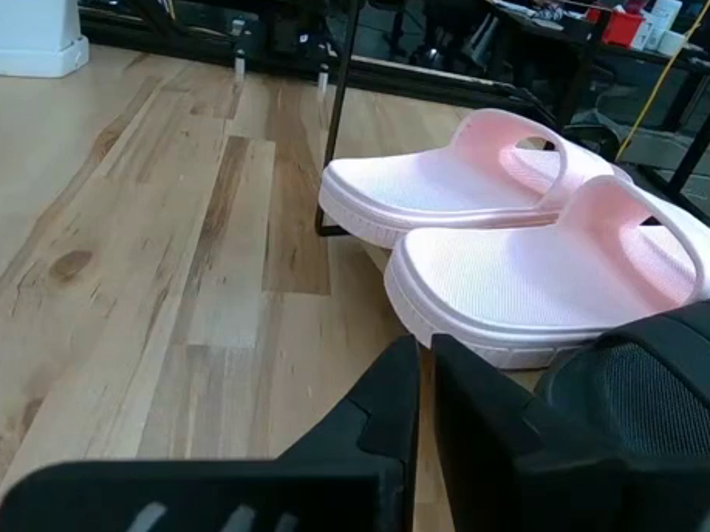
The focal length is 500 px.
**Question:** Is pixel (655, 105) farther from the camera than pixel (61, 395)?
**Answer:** yes

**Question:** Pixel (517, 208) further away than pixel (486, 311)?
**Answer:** yes

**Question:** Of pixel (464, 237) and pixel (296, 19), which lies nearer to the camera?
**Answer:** pixel (464, 237)

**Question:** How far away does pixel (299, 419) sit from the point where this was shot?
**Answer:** 24.3 centimeters

